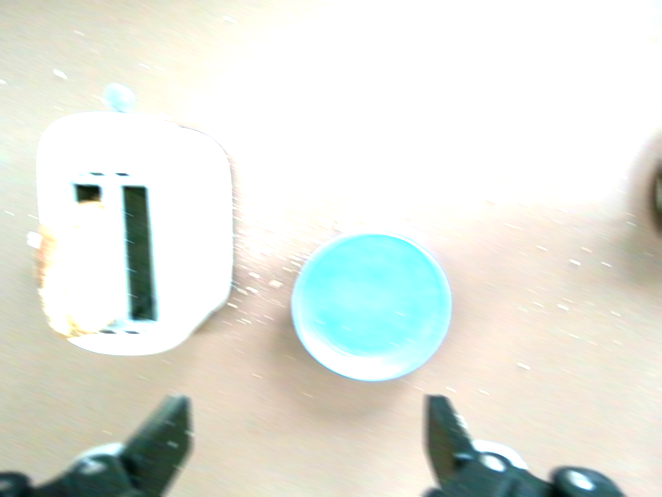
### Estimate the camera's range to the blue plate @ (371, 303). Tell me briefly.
The blue plate @ (371, 303) lies at roughly 537 mm from the camera.

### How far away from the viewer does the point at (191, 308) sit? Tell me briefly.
The z-distance from the camera to the point at (191, 308) is 393 mm.

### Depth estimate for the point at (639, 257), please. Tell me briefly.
In camera coordinates, the point at (639, 257) has a depth of 540 mm.

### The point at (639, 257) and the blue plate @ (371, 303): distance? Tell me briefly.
The 3D distance between the point at (639, 257) and the blue plate @ (371, 303) comes to 369 mm.

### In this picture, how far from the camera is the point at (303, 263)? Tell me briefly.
From the viewpoint of this photo, the point at (303, 263) is 531 mm away.

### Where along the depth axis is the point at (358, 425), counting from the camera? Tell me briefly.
The camera sees the point at (358, 425) at a depth of 573 mm.

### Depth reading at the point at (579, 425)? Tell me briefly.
The camera sees the point at (579, 425) at a depth of 580 mm.

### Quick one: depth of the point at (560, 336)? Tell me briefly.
The distance between the lens and the point at (560, 336) is 556 mm.

